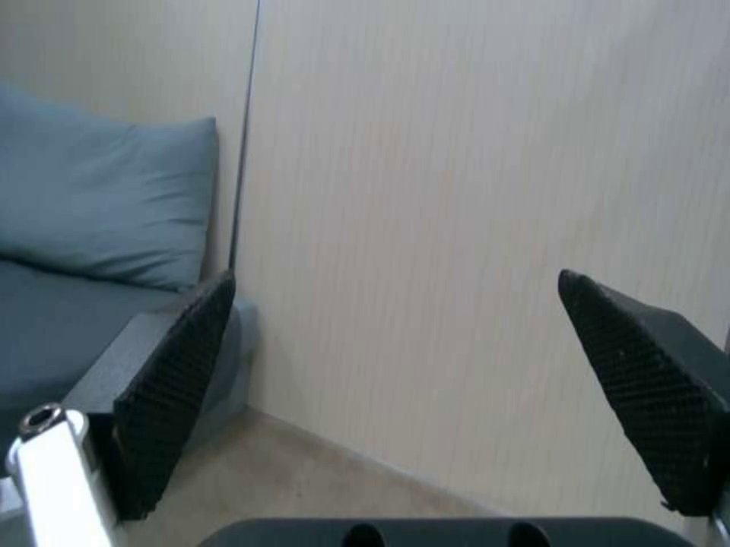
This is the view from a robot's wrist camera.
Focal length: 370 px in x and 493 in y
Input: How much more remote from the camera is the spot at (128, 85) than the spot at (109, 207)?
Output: Roughly 10.0 in farther from the camera.
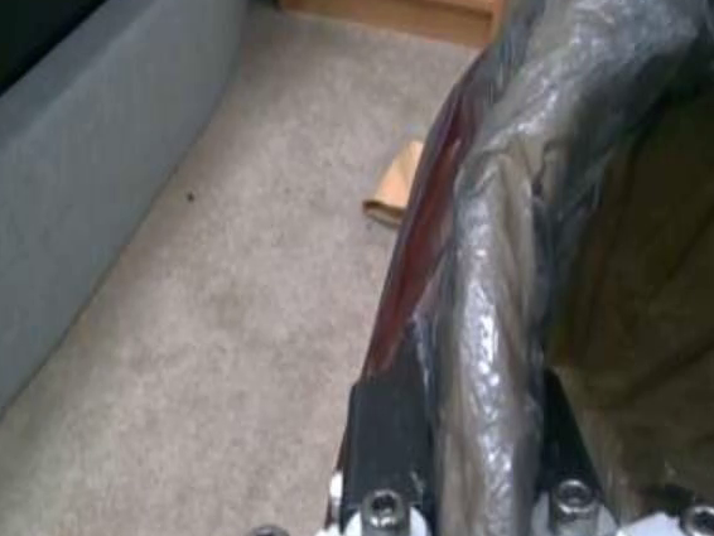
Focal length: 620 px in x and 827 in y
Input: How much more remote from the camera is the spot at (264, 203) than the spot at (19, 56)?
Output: Roughly 8.6 in farther from the camera.
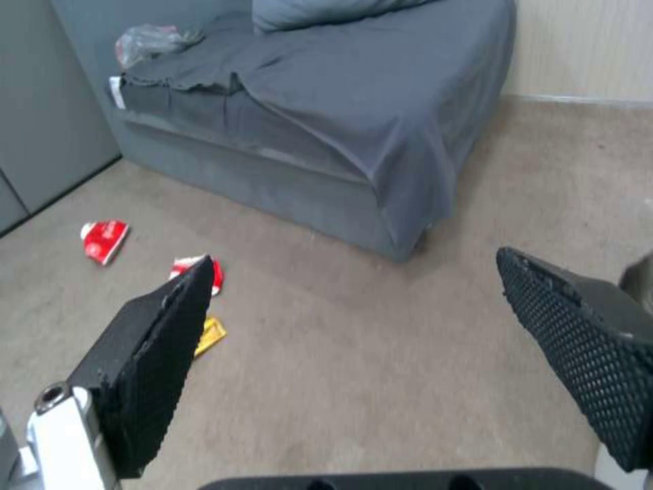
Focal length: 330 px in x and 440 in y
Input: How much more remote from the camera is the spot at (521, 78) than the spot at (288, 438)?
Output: Roughly 22.9 in farther from the camera.
